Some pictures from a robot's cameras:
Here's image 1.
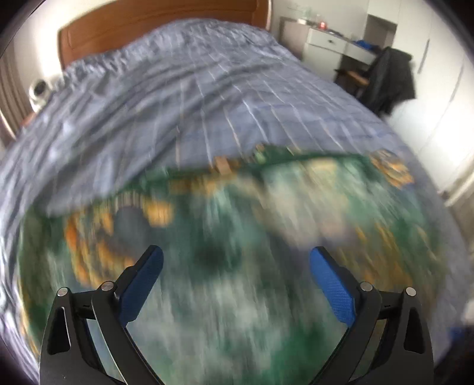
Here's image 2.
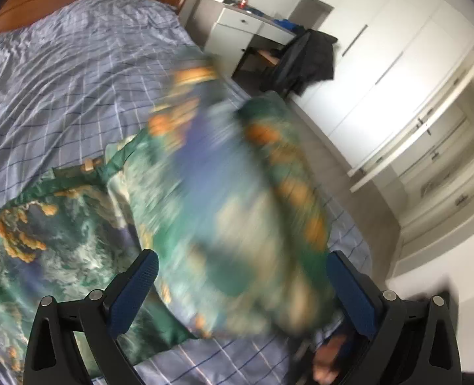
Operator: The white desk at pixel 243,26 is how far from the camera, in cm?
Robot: Roughly 121.6 cm.
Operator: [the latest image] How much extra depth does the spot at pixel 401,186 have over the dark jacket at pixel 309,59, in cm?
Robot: 64.6 cm behind.
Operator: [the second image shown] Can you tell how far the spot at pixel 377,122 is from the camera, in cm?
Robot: Estimated at 151.4 cm.
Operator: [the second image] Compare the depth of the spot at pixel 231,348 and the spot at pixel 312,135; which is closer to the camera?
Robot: The spot at pixel 231,348 is closer.
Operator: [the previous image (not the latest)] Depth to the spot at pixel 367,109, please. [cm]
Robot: Estimated at 39.7 cm.
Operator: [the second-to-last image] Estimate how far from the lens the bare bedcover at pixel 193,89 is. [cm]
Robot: I'd say 38.6 cm.
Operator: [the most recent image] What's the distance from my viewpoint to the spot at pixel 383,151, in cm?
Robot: The depth is 161.8 cm.
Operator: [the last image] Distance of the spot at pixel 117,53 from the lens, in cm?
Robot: Approximately 54.6 cm.
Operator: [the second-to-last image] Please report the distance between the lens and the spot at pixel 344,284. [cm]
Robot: The spot at pixel 344,284 sits about 6.8 cm away.
